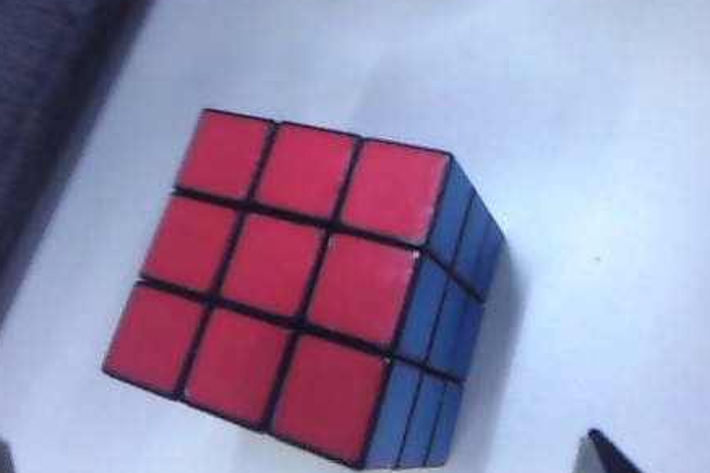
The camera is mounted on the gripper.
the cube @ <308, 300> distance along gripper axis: 0.037 meters
